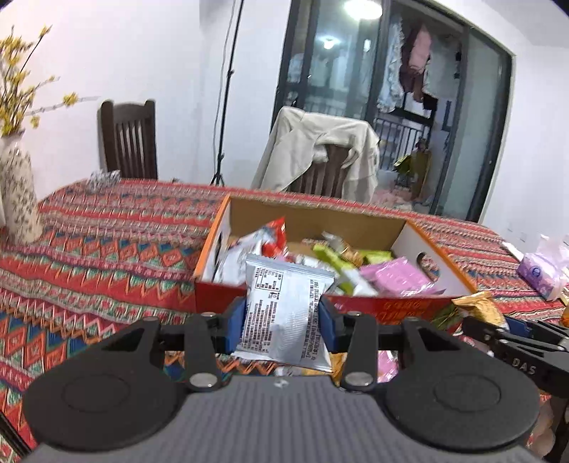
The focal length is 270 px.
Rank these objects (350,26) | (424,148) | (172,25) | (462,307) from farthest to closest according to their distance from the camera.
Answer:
(424,148), (350,26), (172,25), (462,307)

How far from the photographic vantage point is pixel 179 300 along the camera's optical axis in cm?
29.1

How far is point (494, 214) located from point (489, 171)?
18.10 inches

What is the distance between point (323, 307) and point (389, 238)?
386 millimetres

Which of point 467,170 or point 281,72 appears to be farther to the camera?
point 467,170

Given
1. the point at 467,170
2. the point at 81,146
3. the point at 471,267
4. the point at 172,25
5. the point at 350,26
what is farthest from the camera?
the point at 467,170

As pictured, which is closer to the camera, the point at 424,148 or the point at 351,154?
the point at 351,154

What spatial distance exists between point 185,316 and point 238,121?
1.67m

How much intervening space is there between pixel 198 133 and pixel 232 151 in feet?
0.97

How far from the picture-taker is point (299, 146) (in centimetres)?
116.6

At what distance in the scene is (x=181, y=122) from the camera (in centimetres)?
147.5

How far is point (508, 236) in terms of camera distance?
2.11 meters

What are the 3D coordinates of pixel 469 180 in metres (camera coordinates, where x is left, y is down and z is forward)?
(-1.941, -0.590, 2.208)

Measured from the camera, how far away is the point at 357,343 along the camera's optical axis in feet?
0.26

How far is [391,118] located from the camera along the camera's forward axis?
3.49m

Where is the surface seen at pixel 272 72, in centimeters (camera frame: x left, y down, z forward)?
(6.4, -118.5, 164.8)

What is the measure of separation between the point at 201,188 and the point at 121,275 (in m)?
0.39

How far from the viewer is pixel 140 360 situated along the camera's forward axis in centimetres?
6.2

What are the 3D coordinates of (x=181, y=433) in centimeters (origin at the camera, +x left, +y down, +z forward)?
(2.0, 3.9, 3.9)

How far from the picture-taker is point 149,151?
101.7cm

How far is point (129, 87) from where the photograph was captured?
777 mm

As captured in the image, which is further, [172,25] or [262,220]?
[172,25]

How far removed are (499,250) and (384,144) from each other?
350.9cm
